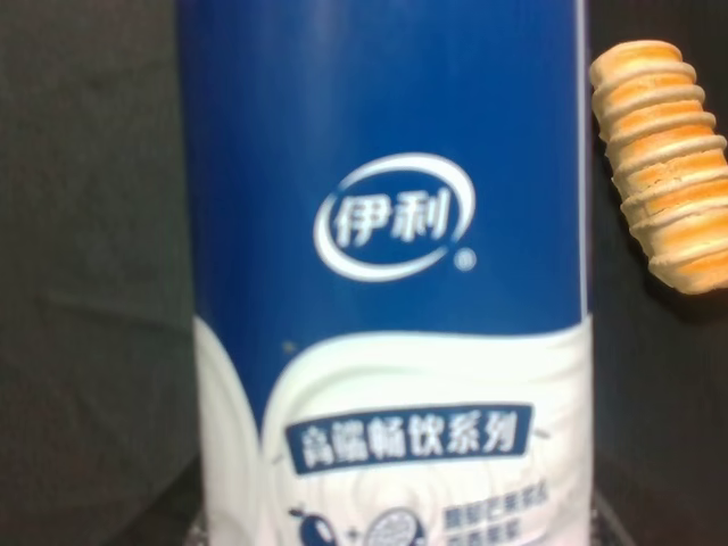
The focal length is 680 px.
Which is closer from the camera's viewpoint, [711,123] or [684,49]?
[711,123]

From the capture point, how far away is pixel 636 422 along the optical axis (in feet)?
1.187

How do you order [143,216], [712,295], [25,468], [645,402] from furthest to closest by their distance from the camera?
[712,295] → [645,402] → [143,216] → [25,468]

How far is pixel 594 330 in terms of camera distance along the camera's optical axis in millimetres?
372

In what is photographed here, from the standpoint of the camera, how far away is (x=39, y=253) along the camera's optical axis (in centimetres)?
31.0

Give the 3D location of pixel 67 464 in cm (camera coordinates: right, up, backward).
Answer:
(-12.2, -7.8, -28.8)

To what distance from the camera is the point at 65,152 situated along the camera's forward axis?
0.327 metres

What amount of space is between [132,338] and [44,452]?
0.189 ft

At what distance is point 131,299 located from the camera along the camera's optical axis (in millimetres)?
314

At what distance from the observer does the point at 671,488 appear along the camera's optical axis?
13.98 inches

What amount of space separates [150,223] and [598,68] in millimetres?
271

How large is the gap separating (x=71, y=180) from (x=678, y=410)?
1.085 ft

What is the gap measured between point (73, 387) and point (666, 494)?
0.292m

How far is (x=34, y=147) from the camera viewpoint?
32.5cm

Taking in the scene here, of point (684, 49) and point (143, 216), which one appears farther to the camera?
point (684, 49)

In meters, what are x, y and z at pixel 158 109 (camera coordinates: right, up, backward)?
(-0.101, 0.084, -0.346)

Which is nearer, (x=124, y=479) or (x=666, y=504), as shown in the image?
(x=124, y=479)

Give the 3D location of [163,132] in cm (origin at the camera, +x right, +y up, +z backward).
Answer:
(-9.8, 7.2, -34.3)

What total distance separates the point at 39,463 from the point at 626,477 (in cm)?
27.6

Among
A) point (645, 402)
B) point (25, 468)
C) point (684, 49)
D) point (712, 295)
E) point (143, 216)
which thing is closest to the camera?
point (25, 468)

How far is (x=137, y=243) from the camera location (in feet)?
1.058

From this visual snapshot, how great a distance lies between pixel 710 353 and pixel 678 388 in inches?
1.27

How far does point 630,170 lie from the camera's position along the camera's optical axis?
1.275ft
